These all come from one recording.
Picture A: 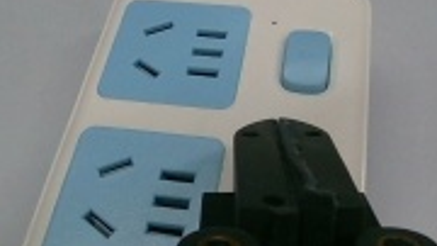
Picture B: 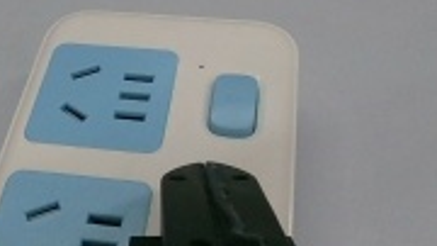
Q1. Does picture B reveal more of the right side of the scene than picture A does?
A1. yes

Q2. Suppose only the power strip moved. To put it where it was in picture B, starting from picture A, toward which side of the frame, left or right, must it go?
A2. left

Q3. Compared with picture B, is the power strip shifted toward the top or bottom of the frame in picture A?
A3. top

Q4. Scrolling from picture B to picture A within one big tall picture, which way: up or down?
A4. down

